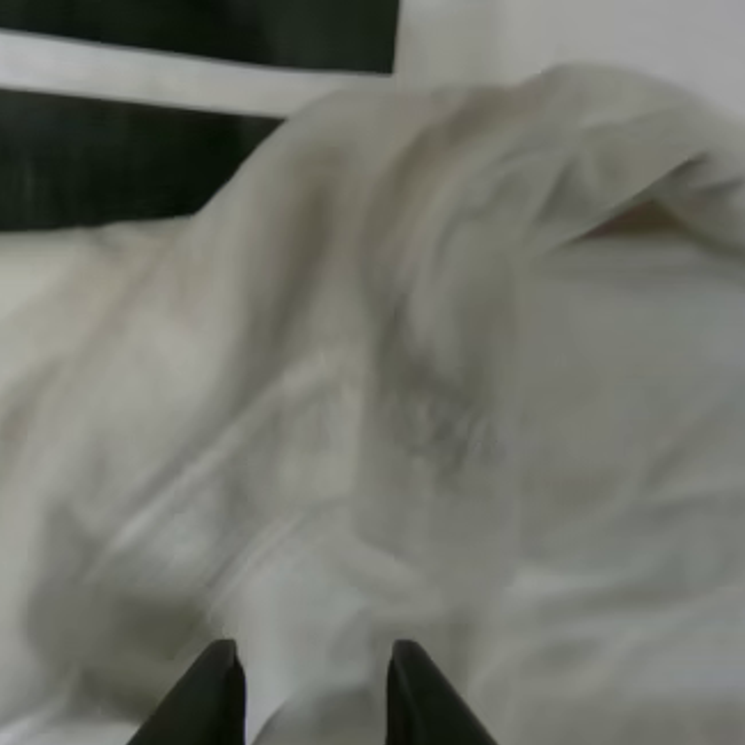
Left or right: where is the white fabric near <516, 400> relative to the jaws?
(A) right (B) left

A

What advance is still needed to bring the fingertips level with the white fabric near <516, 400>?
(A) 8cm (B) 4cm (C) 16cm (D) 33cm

B

